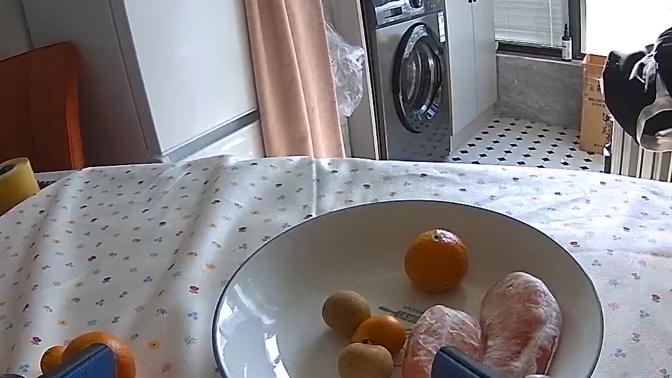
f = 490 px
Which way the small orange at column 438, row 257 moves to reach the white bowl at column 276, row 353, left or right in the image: left.
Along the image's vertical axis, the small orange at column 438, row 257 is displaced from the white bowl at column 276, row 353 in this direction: up.
